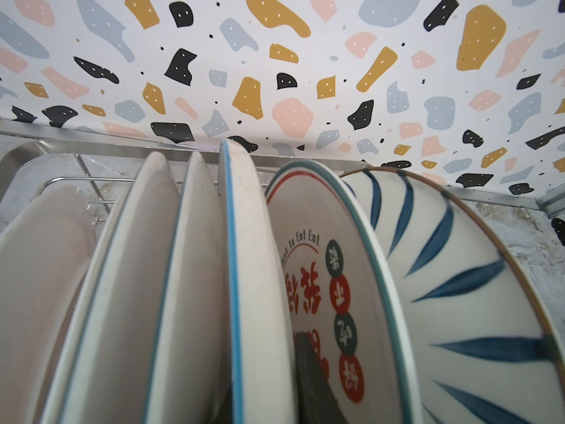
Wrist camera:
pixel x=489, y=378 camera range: 0.094 m
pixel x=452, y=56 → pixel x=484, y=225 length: 0.249 m
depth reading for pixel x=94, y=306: 0.061 m
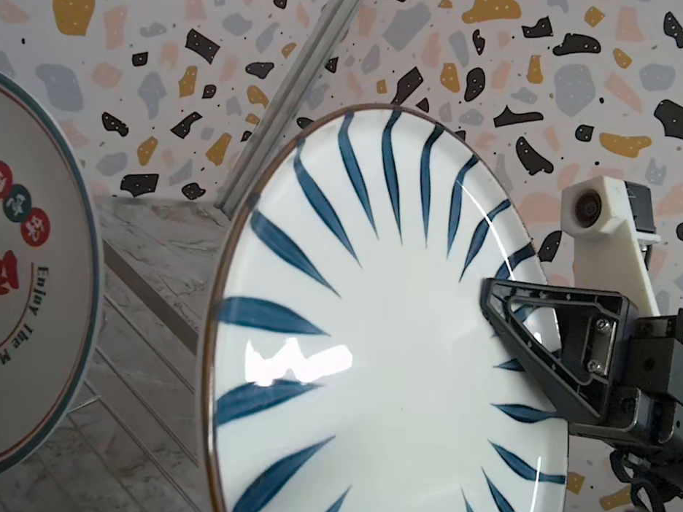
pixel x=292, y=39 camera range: 0.723 m
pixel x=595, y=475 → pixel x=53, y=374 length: 0.643 m
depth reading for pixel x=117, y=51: 0.550 m
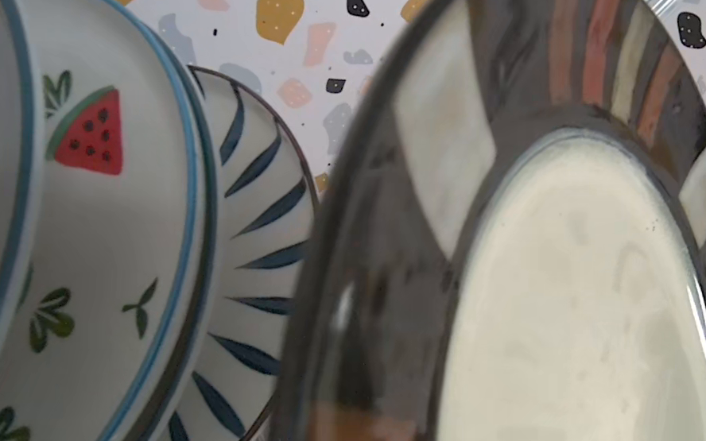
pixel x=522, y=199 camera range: 0.104 m
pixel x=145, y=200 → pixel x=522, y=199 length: 0.145 m
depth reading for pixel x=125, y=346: 0.189 m
